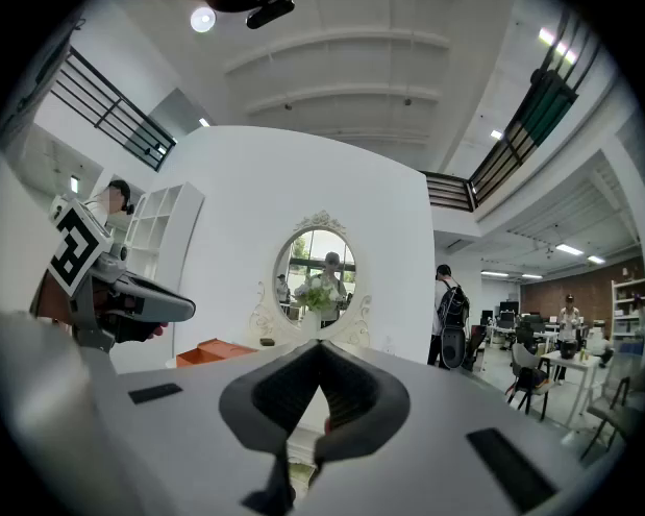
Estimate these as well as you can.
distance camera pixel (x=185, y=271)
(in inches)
43.7

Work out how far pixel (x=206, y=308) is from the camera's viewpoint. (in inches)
38.8

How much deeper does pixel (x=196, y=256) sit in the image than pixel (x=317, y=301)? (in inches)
16.6

